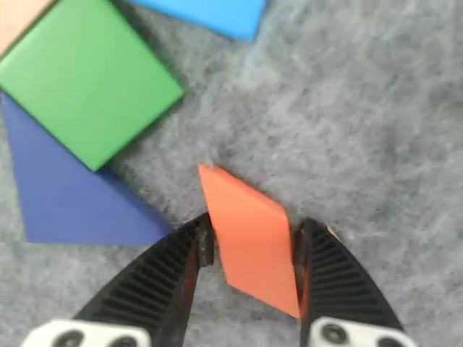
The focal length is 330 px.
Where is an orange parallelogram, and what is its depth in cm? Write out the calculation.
Pixel: (253, 242)
Endpoints: (219, 248), (289, 230)
Size in the image = √((289 − 219)² + (248 − 230)²) = 72 px
Actual size ≈ 2.6 cm
Distance from the camera = focal length × actual size / size in the image = 330 × 2.6 / 72 = 11.9 cm
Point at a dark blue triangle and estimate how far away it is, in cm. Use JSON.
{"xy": [69, 199], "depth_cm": 10.1}
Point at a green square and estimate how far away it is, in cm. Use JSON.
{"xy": [83, 80], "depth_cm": 8.7}
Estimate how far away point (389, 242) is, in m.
0.128
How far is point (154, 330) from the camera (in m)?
0.077
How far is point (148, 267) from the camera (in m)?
0.094
